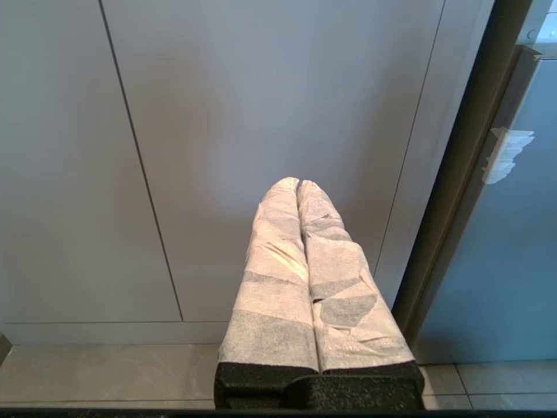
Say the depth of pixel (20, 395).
~34.8 in

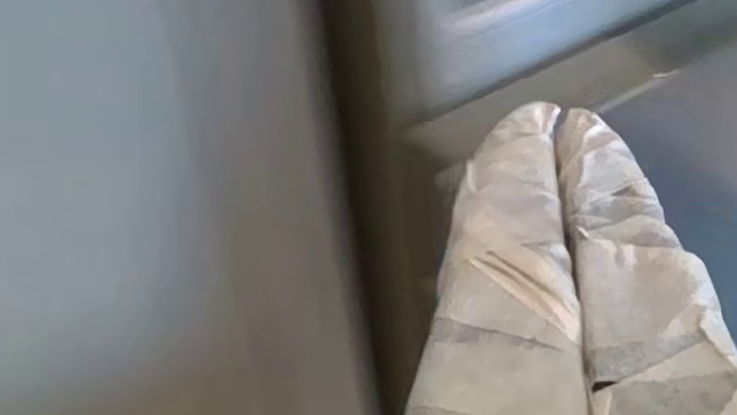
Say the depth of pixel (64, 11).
~14.7 in

